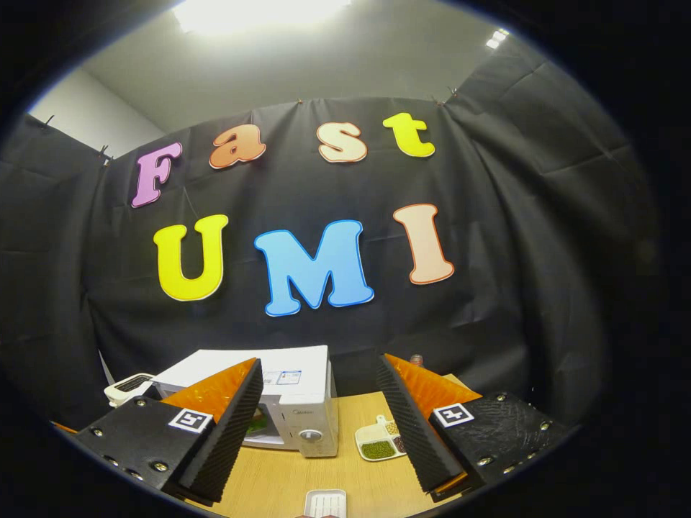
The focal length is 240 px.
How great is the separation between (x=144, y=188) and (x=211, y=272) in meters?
0.55

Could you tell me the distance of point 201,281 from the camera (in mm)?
622

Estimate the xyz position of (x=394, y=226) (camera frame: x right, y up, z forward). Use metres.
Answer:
(0.163, 0.122, 0.744)

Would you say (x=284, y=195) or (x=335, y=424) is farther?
(x=284, y=195)

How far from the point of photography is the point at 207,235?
2.103ft

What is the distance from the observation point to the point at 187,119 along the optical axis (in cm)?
142.0

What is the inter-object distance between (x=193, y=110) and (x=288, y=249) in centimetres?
210.0

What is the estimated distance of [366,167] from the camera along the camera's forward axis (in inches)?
29.84

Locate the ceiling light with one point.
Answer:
(259, 13)

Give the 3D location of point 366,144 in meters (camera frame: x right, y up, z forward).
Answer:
(0.091, 0.489, 0.770)

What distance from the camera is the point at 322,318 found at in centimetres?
69.4

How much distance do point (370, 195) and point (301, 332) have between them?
55.6 cm

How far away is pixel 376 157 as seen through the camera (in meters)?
0.77

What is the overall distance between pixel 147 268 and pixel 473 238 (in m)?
1.20

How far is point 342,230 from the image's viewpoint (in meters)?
0.72

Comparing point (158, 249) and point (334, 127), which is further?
point (334, 127)

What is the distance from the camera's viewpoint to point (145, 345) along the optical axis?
551mm
